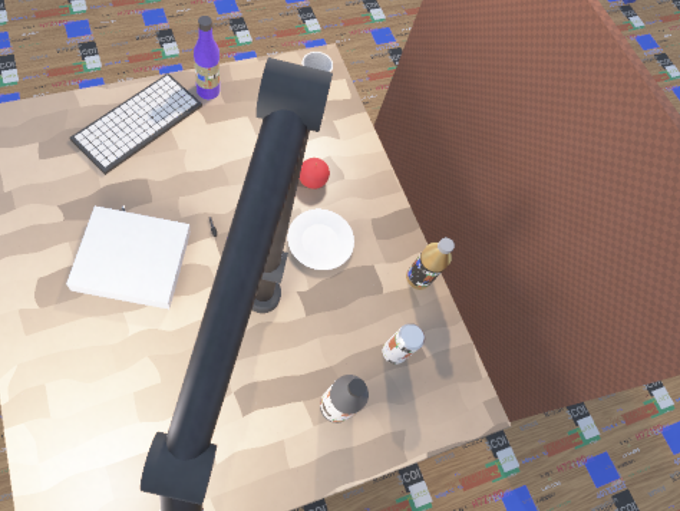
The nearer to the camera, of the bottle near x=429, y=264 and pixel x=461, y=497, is the bottle near x=429, y=264.
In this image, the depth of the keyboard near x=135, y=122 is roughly 131.9 centimetres.
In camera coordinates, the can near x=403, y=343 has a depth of 109.7 centimetres.
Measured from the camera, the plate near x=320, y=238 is 129.7 centimetres away.
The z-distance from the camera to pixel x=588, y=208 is 118.6 centimetres.
